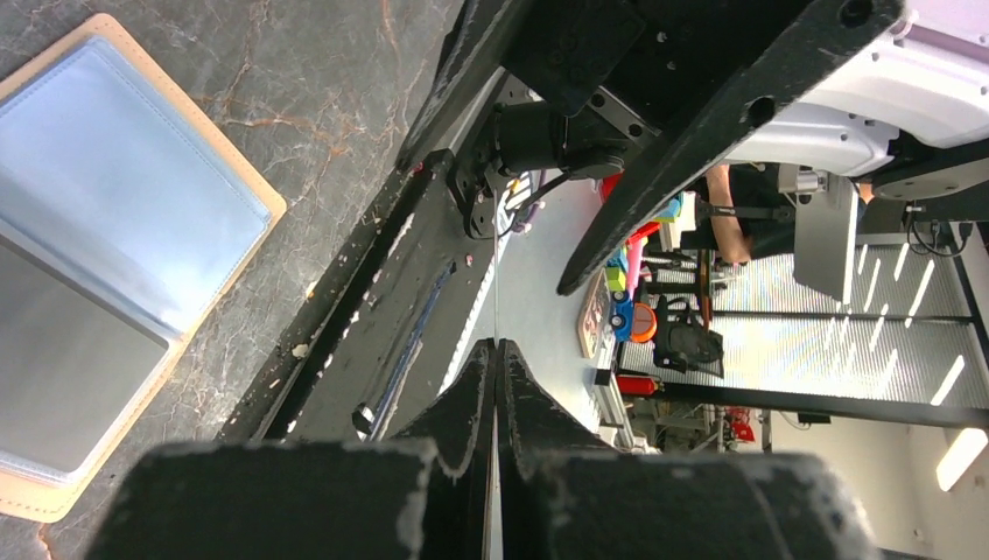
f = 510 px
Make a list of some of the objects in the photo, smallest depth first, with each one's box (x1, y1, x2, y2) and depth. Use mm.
1. orange round toy: [630, 302, 657, 343], 899 mm
2. blue toy car: [610, 290, 634, 342], 899 mm
3. black backpack: [653, 296, 724, 378], 3814 mm

